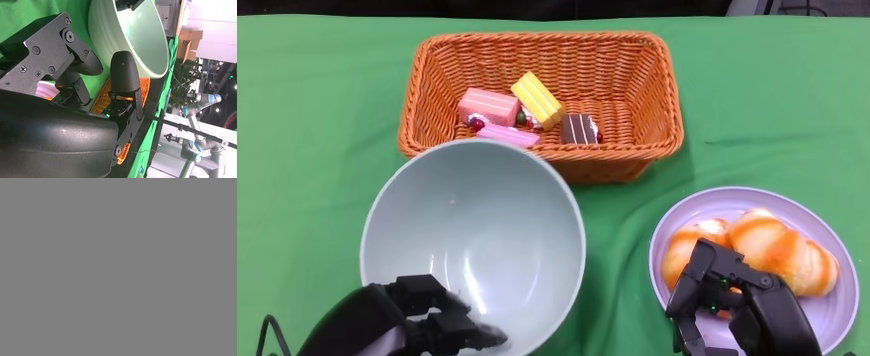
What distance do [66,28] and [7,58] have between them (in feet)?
0.098

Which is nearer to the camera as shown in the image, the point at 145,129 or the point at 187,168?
the point at 145,129

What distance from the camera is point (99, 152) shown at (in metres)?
0.063

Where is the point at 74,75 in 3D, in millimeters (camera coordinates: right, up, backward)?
(-34, 11, -114)

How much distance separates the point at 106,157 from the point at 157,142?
129.7cm

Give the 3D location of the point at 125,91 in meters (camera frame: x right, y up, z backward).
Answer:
(0.005, -0.001, -0.104)

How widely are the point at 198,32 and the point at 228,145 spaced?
202.2 cm

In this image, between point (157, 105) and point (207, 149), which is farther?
point (207, 149)

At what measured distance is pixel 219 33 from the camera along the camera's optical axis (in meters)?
2.239

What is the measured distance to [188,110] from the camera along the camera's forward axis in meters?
1.536

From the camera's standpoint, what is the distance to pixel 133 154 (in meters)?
0.823

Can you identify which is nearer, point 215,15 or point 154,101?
point 154,101

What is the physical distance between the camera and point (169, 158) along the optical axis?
1.688 metres

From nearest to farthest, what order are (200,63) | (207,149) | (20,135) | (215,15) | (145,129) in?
(20,135) < (145,129) < (207,149) < (215,15) < (200,63)

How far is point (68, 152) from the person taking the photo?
5.1 centimetres

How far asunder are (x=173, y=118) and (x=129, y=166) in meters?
1.225

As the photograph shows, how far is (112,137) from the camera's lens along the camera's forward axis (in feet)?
0.228

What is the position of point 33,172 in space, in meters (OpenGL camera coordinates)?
(-0.025, -0.025, -0.044)

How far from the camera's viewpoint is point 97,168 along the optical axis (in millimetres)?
63

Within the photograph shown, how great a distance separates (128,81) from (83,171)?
63 mm

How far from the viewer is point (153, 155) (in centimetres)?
120.3

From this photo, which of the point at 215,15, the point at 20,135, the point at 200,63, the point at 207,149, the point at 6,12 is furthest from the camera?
the point at 200,63

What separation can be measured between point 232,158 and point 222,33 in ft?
5.830
